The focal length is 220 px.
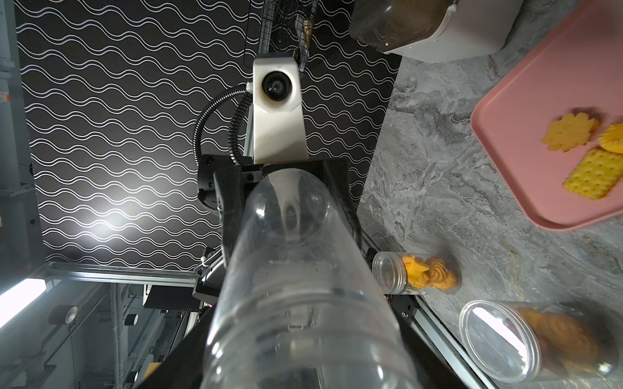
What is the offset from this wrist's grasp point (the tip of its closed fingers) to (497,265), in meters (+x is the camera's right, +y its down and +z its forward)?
(0.287, 0.052, 0.224)

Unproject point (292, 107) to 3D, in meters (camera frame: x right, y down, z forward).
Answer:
(-0.008, -0.064, 0.180)

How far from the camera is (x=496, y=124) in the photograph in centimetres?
34.4

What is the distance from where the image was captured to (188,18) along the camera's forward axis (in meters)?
0.55

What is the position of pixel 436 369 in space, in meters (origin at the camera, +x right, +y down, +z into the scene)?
(0.043, 0.053, 0.070)

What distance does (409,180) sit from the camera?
52.3cm

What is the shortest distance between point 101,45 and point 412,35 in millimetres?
705

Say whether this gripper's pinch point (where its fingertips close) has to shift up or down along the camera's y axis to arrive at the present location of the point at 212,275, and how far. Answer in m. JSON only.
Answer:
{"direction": "down", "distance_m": 0.086}

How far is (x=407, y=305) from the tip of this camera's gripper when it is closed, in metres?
0.47

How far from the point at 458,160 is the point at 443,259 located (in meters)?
0.17

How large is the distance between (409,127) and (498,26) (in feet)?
0.76

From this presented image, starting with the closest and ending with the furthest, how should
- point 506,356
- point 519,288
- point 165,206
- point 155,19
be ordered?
point 506,356 → point 519,288 → point 155,19 → point 165,206

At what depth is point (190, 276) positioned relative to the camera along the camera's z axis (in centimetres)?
74.7

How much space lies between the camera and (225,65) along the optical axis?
59.2 cm

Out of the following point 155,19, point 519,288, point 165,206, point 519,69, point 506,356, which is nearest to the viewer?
point 506,356

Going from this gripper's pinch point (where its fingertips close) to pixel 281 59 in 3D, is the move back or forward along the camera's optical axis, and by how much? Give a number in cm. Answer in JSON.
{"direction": "forward", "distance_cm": 7.7}

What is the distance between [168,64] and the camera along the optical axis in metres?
0.57

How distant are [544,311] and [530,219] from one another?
0.333 ft

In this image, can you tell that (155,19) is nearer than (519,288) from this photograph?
No

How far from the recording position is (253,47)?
0.59 metres

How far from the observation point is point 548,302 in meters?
0.26

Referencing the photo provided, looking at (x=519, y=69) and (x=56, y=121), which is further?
(x=56, y=121)

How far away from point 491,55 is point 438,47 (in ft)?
0.30

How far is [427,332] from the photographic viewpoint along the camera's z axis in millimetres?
78

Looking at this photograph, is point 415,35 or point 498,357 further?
point 415,35

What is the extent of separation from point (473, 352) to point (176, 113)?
742 millimetres

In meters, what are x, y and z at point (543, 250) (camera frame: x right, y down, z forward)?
(0.304, 0.071, 0.273)
